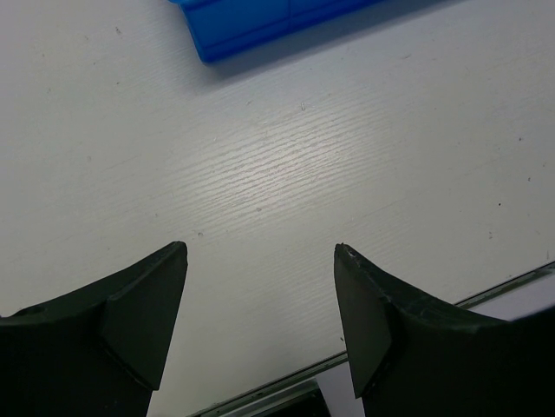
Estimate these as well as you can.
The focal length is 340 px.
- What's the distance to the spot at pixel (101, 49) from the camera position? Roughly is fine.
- 313 millimetres
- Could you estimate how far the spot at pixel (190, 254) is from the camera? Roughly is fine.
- 286 millimetres
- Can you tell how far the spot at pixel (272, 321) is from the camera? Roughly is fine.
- 277 millimetres
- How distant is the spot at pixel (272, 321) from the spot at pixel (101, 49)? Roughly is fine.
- 289 millimetres
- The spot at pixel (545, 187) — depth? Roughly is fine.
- 280 millimetres
